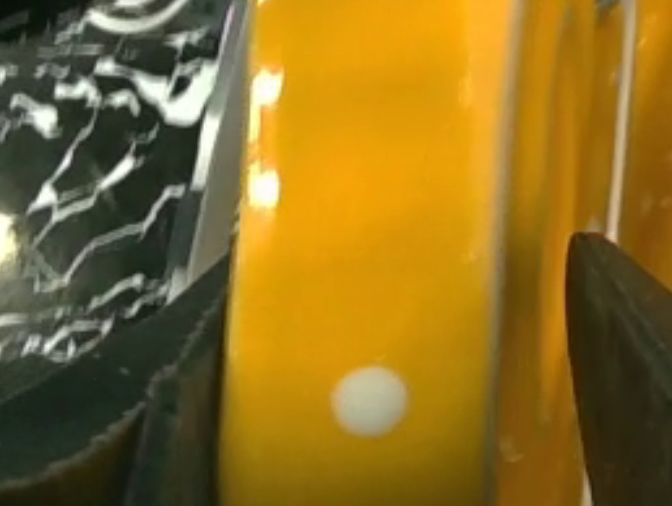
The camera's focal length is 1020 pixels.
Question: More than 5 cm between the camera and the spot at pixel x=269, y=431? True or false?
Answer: true

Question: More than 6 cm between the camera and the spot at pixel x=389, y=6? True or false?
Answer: true

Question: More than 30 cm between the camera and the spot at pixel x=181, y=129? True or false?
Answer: true

